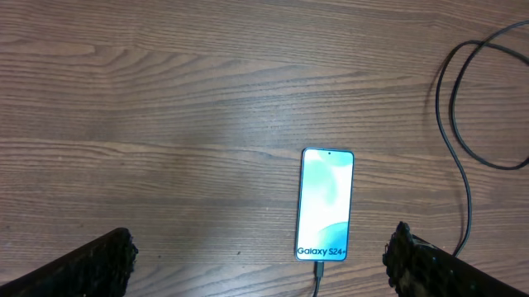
Prompt: What size is the phone along its longest edge in centimetres? Say it as you would aloud.
Response: Sixteen centimetres

Prompt: Estimate the phone's real width, not how big it looks in the image. (Unit: centimetres) Say it as you would aloud.
Response: Seven centimetres

Prompt: The phone — depth in centimetres? Say it as you would aloud.
Response: Thirty-eight centimetres

